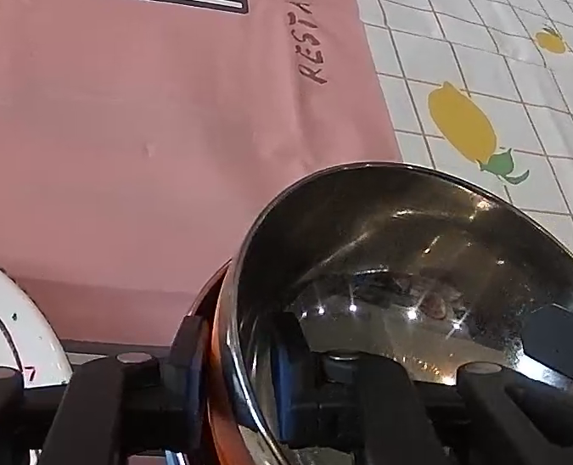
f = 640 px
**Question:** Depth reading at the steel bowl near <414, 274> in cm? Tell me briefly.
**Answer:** Depth: 20.0 centimetres.

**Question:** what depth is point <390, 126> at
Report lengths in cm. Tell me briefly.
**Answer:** That's 37.0 centimetres.

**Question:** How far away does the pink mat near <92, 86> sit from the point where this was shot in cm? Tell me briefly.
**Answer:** It's 31.2 centimetres away.

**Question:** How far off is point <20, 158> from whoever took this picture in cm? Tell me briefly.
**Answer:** About 27.3 centimetres.

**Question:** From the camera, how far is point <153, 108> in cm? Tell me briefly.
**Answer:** Maybe 31.7 centimetres.

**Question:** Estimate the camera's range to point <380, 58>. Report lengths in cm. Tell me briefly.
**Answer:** The camera is 40.6 centimetres from point <380, 58>.

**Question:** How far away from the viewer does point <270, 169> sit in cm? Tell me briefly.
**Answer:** It's roughly 31.9 centimetres from the lens.

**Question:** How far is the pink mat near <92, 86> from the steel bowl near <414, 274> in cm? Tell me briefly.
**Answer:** I get 20.1 centimetres.

